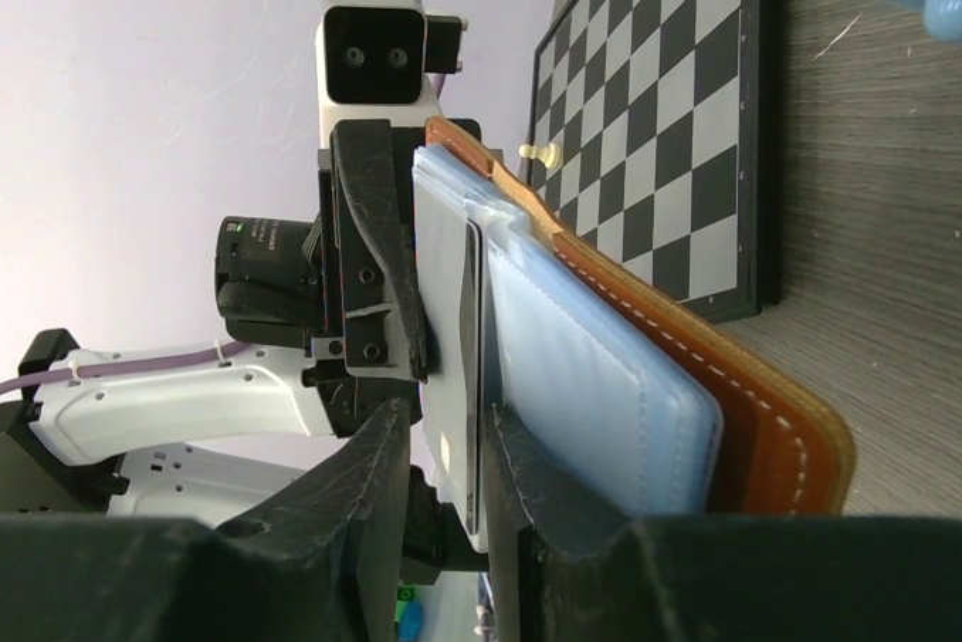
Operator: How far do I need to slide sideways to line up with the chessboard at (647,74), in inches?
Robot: 4.8 right
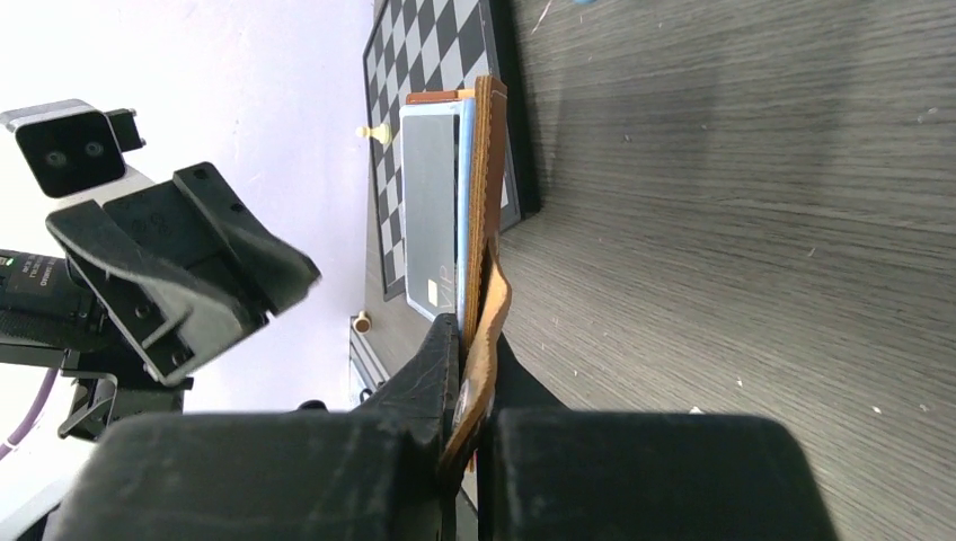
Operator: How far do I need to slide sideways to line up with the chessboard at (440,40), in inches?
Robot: 1.2 left
